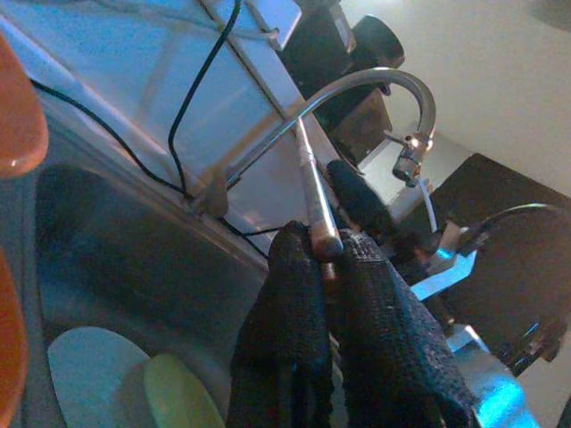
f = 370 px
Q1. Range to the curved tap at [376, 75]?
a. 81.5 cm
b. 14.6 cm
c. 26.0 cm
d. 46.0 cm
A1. d

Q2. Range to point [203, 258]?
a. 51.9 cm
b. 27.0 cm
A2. a

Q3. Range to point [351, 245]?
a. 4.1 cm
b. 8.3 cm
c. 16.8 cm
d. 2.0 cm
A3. b

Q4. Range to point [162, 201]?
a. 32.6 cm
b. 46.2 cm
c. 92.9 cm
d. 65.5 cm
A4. b

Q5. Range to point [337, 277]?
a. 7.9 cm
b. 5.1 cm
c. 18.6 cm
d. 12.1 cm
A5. a

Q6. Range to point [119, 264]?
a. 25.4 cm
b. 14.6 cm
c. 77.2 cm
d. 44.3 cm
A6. d

